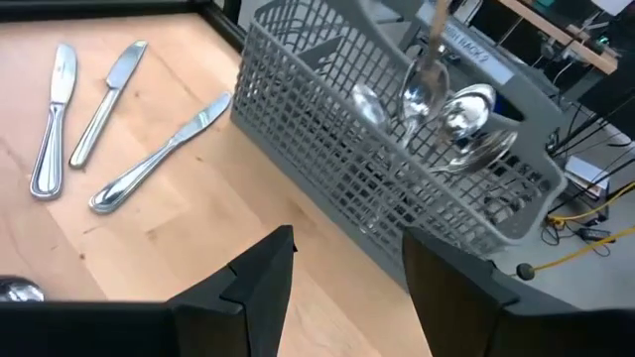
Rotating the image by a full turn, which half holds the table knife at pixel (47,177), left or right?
left
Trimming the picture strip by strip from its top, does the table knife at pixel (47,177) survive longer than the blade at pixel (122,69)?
yes
